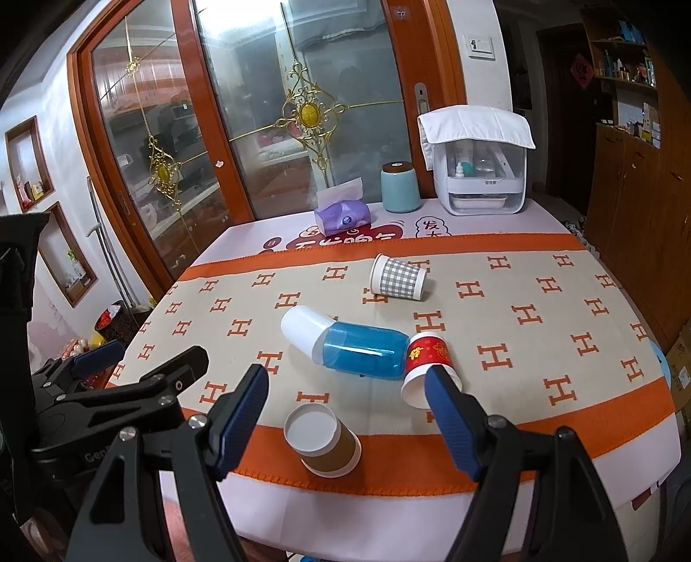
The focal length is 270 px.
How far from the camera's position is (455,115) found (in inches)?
19.24

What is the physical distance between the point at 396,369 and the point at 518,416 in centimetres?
17.3

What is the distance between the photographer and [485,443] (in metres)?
0.071

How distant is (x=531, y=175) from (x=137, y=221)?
372.4 cm

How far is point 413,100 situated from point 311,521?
94.9 cm

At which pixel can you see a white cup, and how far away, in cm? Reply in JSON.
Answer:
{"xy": [302, 326], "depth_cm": 37.7}

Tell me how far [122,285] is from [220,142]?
3.616 feet

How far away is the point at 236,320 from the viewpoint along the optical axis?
0.498 metres

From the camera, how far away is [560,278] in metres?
0.402

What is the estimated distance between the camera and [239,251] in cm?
74.6

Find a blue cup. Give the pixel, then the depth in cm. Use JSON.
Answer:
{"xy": [362, 350], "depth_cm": 32.4}

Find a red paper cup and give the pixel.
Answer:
(424, 365)

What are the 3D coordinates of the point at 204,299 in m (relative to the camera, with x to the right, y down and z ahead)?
(-0.348, 0.005, 0.583)

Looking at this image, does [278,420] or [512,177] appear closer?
[278,420]

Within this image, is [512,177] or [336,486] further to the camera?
[512,177]

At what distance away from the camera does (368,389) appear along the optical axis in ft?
1.100

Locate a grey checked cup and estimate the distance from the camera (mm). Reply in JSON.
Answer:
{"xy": [397, 279], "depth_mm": 419}

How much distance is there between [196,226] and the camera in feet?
3.696

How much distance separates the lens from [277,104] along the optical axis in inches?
25.92

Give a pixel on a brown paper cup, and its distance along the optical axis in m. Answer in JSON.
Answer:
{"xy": [321, 438], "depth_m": 0.217}

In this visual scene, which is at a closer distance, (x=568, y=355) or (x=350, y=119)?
(x=568, y=355)

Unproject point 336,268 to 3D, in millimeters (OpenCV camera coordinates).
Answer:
(-22, -63, 567)
